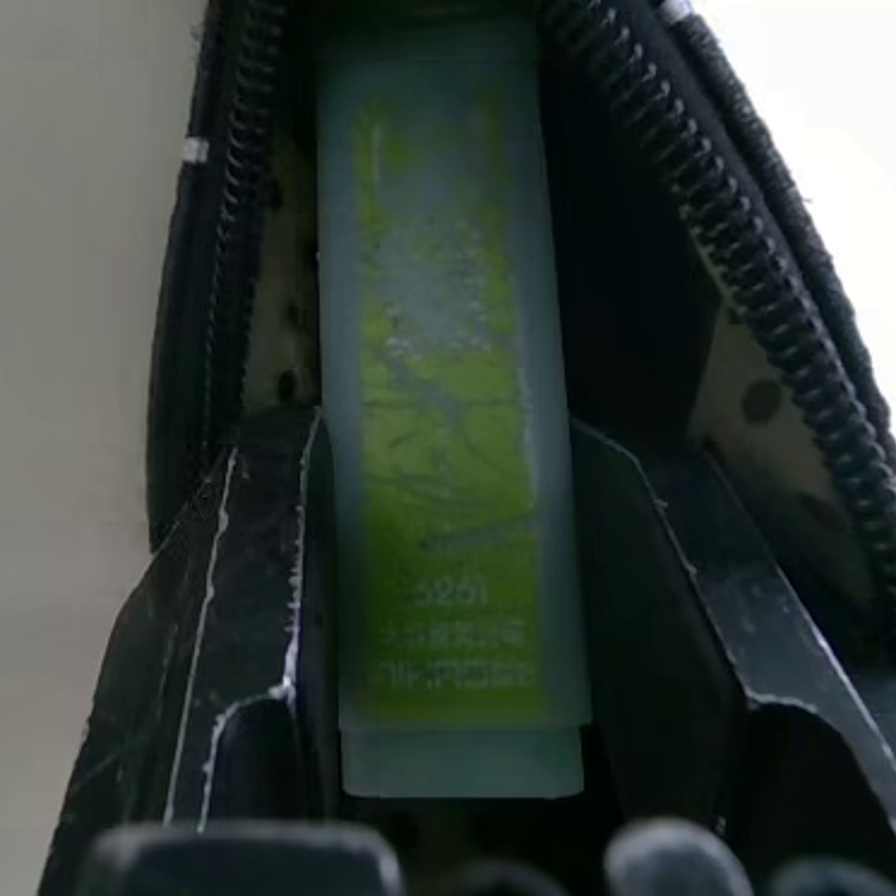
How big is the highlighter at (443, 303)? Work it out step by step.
True size ≈ 7.1 cm
Edges: (428, 7), (469, 796)
Apparent size = sqrt((469 - 428)^2 + (796 - 7)^2) = 790 px
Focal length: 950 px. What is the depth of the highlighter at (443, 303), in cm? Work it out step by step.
Distance = focal length * true size / apparent size = 950 * 7.1 / 790 = 8.5 cm
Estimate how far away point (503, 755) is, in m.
0.080
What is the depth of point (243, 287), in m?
0.084
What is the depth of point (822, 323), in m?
0.075
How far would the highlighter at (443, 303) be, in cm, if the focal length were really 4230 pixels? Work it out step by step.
Distance = focal length * true size / apparent size = 4230 * 7.1 / 790 = 38.0 cm
